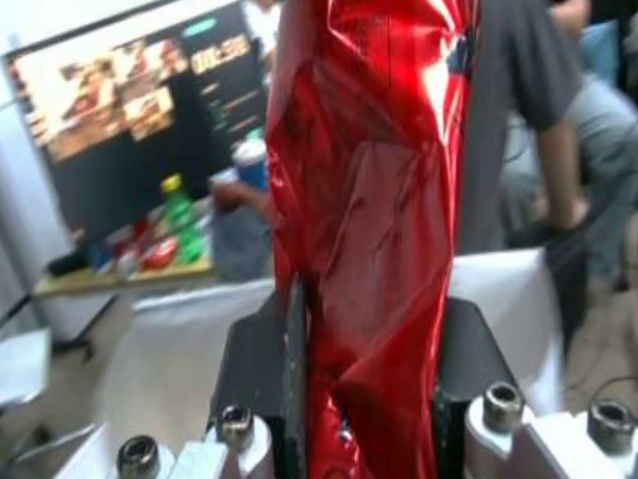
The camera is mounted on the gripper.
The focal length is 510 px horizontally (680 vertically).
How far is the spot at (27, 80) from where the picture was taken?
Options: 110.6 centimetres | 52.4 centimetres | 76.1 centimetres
110.6 centimetres
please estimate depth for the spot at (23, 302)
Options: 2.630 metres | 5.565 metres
2.630 metres
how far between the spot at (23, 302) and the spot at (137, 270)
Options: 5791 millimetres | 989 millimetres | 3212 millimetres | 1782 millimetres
1782 millimetres
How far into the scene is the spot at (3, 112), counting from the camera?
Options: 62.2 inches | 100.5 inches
100.5 inches
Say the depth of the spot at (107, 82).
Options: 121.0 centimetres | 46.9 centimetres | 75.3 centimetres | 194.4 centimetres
121.0 centimetres
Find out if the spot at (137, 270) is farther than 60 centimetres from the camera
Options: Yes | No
Yes
